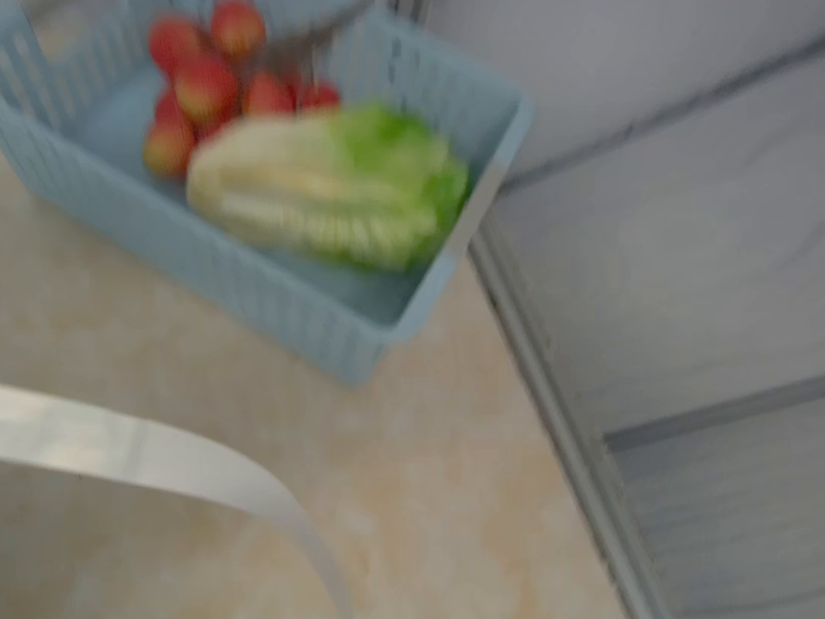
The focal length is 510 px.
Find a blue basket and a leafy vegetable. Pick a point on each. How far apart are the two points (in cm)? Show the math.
Blue basket: at (64, 109), depth ~ 32.3 cm
Leafy vegetable: at (335, 185), depth ~ 30.5 cm
Offset across the image ~ 18.2 cm
Depth offset = 32.3 - 30.5 = 1.8 cm
Distance = sqrt(offset across the image**2 + depth offset**2) = sqrt(18.2**2 + 1.8**2) = 18.3 cm
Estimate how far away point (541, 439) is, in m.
0.344
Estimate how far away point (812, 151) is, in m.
0.248
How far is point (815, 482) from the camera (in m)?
0.274
